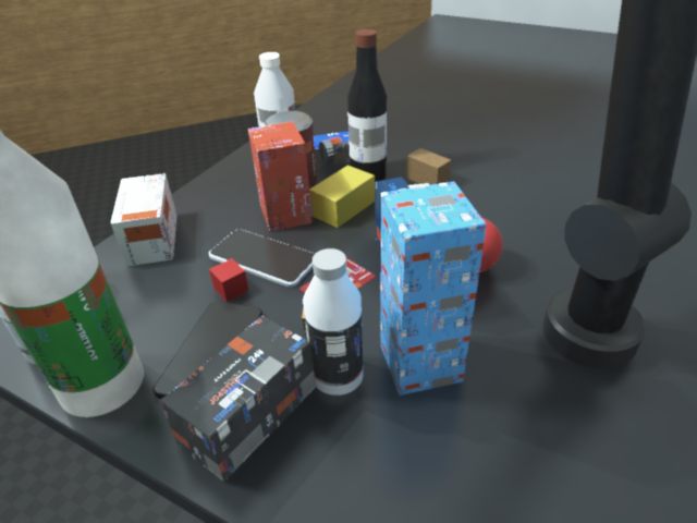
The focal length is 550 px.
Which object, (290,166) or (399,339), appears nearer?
(399,339)

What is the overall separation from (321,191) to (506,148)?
38.1 centimetres

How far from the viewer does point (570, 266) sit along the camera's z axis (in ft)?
2.348

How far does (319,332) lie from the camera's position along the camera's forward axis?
1.686 ft

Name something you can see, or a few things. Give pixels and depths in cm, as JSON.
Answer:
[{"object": "bolt", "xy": [330, 150], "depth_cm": 93.2}, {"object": "block", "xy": [229, 279], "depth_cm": 67.1}, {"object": "box", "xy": [145, 220], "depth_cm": 71.0}]

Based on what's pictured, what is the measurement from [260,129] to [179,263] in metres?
0.219

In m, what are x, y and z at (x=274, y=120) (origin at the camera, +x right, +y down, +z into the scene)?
(-0.113, -0.217, 0.840)

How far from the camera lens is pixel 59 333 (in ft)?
1.591

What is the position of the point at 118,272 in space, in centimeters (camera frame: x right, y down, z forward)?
(-31.2, 1.5, 73.9)

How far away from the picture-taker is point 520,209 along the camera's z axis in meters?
0.822

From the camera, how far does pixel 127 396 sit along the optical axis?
0.570 m

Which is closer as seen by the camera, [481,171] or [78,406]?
[78,406]

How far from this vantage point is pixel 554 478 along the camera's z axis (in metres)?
0.489

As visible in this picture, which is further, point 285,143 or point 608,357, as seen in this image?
point 285,143

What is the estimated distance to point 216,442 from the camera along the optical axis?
0.464 metres

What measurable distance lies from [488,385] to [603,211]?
209mm

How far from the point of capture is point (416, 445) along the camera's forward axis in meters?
0.520

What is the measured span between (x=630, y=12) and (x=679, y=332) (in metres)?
0.374
